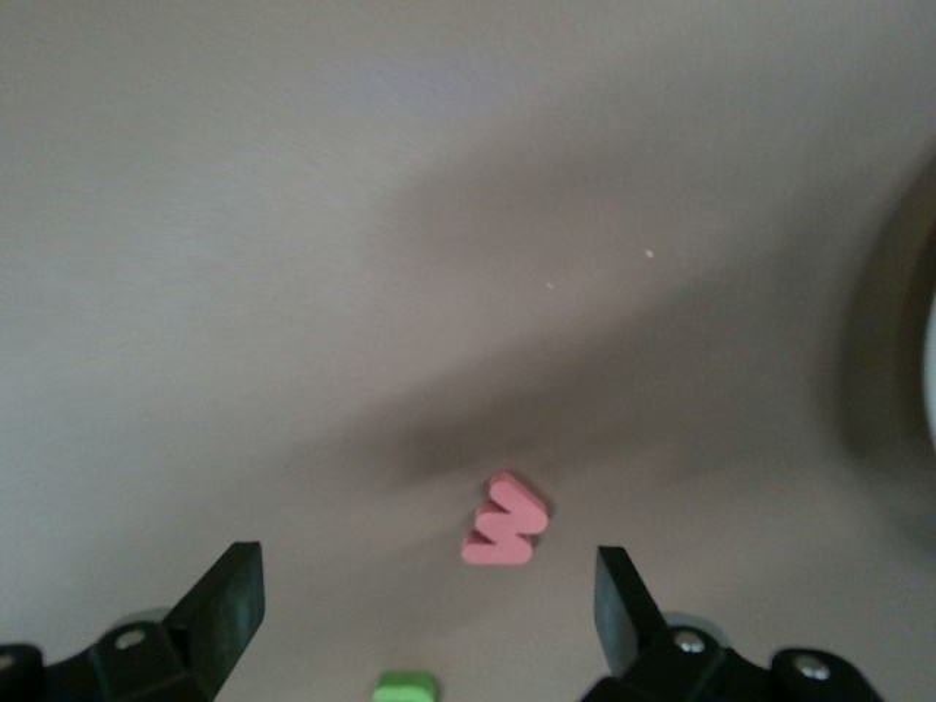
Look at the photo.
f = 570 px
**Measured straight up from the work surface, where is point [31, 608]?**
about 0.0 cm

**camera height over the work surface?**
about 18.7 cm

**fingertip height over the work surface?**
about 4.6 cm

